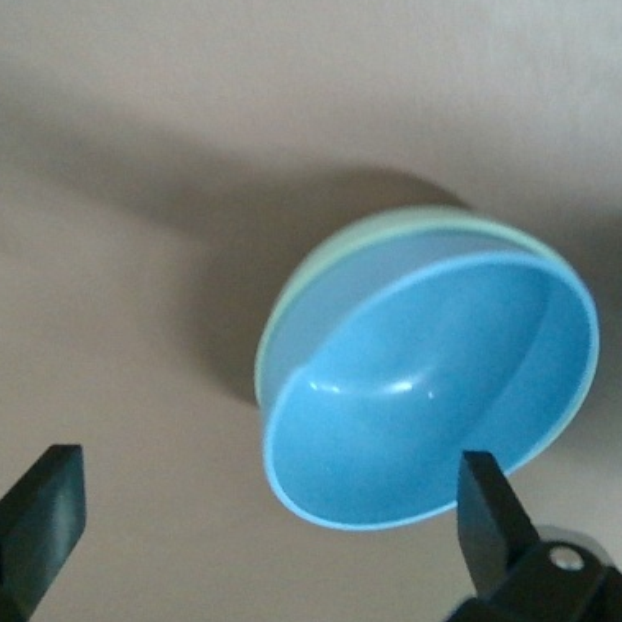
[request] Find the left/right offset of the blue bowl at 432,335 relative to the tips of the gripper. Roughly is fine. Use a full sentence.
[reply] The left/right displacement of the blue bowl at 432,335 relative to the tool tip is 6 centimetres right.
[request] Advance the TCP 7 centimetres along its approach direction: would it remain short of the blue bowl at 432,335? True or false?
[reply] True.
